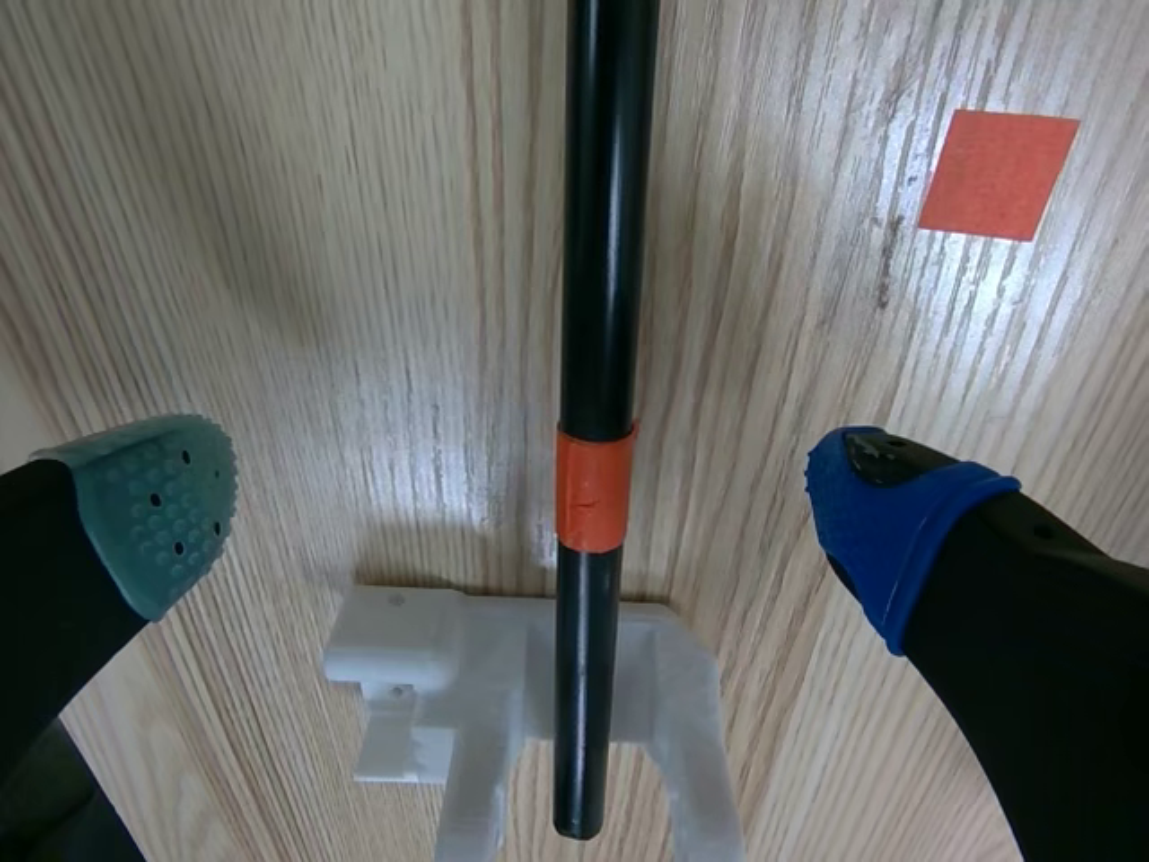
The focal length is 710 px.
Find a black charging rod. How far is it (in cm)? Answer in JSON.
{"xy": [602, 270], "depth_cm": 9.7}
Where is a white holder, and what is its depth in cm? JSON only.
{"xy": [404, 656], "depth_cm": 14.2}
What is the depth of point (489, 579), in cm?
16.2
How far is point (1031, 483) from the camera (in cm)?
14.3
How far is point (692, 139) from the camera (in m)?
0.109
